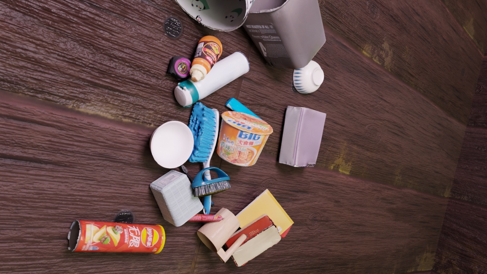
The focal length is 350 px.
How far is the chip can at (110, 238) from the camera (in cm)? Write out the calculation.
Edge pixels: (67, 236), (165, 238)
Real span across the view ≈ 23.6 cm
Apparent span = √((165 - 67)² + (238 - 236)²) = 98 px
Distance = focal length × real span / apparent span = 350 × 23.6 / 98 = 84.3 cm
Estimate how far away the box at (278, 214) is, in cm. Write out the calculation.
Edge pixels: (259, 194), (288, 231)
Real span across the view ≈ 16.0 cm
Apparent span = √((288 - 259)² + (231 - 194)²) = 47 px
Distance = focal length × real span / apparent span = 350 × 16.0 / 47 = 119.1 cm
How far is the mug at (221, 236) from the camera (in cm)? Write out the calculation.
Edge pixels: (203, 225), (232, 254)
Real span across the view ≈ 12.2 cm
Apparent span = √((232 - 203)² + (254 - 225)²) = 41 px
Distance = focal length × real span / apparent span = 350 × 12.2 / 41 = 104.1 cm
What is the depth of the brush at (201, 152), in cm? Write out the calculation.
Edge pixels: (211, 108), (203, 213)
Real span across the view ≈ 28.9 cm
Apparent span = √((211 - 203)² + (213 - 108)²) = 105 px
Distance = focal length × real span / apparent span = 350 × 28.9 / 105 = 96.3 cm
